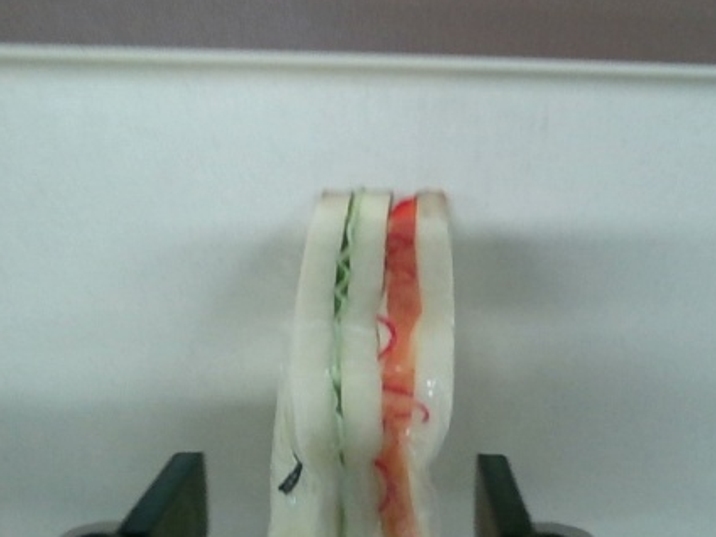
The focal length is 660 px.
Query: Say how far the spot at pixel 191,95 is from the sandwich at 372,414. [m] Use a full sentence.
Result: Measured point to point, the spot at pixel 191,95 and the sandwich at 372,414 are 0.127 m apart.
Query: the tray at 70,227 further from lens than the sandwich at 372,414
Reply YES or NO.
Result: YES
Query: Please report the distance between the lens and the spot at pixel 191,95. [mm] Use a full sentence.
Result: The spot at pixel 191,95 appears at a camera distance of 231 mm.
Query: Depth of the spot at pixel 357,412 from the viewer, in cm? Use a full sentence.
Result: The camera sees the spot at pixel 357,412 at a depth of 18.8 cm.
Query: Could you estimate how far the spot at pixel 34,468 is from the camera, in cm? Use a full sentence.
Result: The spot at pixel 34,468 has a depth from the camera of 25.7 cm.
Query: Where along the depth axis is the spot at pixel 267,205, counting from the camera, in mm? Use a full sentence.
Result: Measured from the camera, the spot at pixel 267,205 is 239 mm away.
